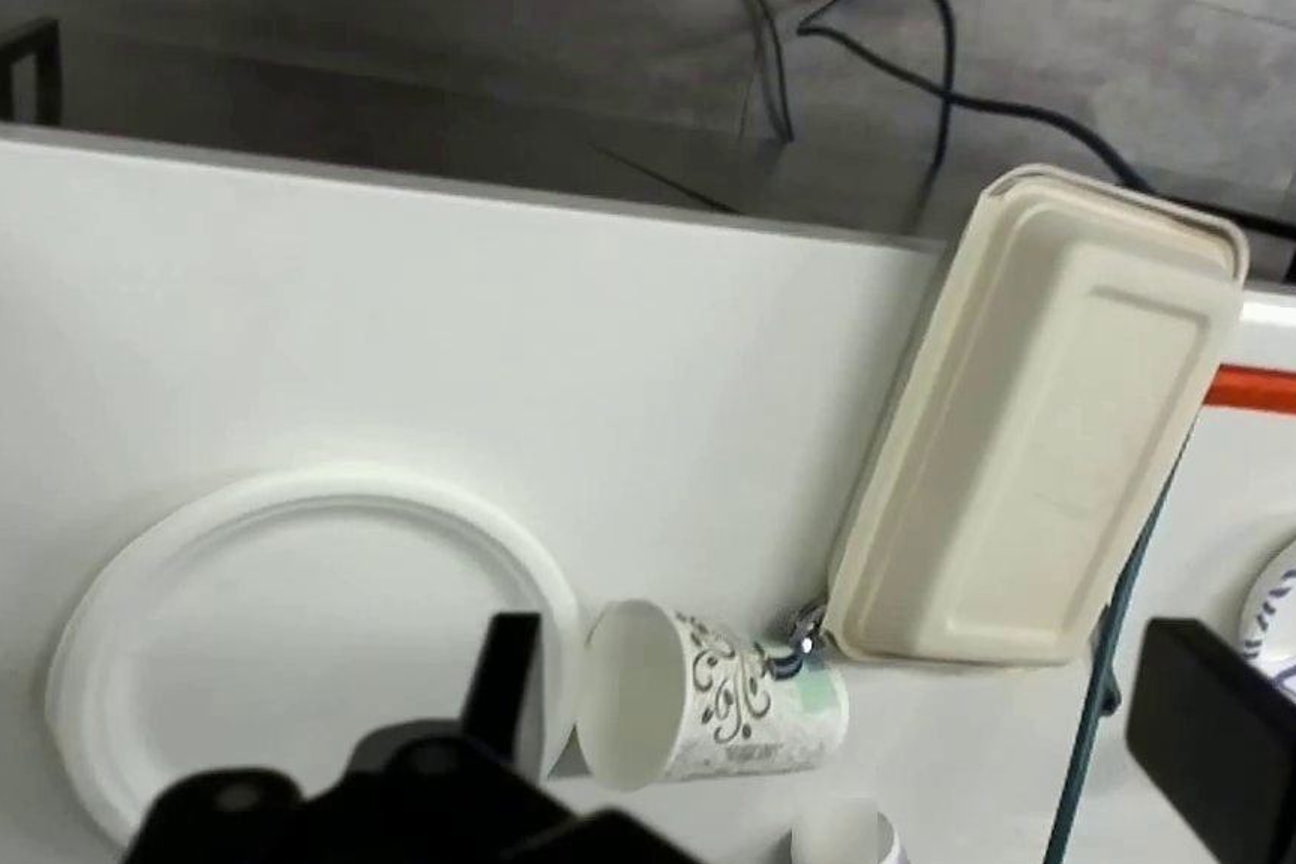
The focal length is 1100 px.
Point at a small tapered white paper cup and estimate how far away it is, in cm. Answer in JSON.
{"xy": [719, 699], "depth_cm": 48.2}
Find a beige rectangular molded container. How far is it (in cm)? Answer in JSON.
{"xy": [1040, 431], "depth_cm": 47.2}
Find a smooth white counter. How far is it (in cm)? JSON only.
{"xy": [290, 348], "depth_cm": 42.2}
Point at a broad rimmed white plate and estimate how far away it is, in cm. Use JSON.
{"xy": [276, 626], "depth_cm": 47.2}
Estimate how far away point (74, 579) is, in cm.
43.8
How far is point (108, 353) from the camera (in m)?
0.402
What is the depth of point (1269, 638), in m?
0.677
